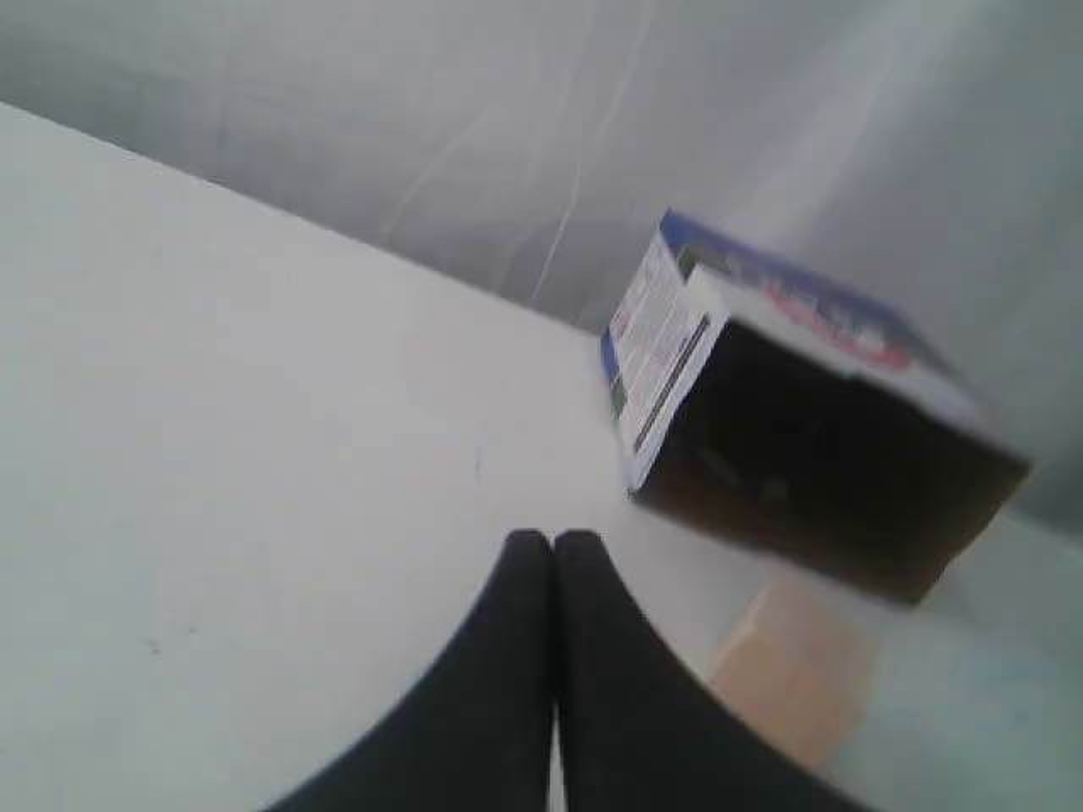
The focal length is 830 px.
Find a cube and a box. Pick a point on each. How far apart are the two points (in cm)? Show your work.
Cube: pixel (792, 672), depth ~ 37.9 cm
Box: pixel (796, 423), depth ~ 52.2 cm
Offset across the image ~ 11.3 cm
Depth offset = 52.2 - 37.9 = 14.3 cm
Straight-line distance = sqrt(offset across the image**2 + depth offset**2) = sqrt(11.3**2 + 14.3**2) = 18.2 cm
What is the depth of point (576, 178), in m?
0.723
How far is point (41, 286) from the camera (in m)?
0.465
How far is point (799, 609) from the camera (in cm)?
41.1
